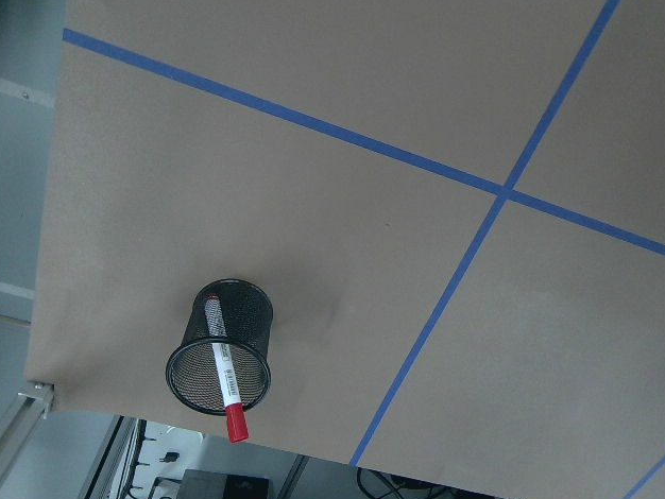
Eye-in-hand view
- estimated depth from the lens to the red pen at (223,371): 44.3cm
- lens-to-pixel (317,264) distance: 49.5cm
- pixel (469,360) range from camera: 56.0cm
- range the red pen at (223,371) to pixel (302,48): 28.5cm
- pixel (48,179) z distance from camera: 44.3cm
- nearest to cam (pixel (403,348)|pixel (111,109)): pixel (111,109)
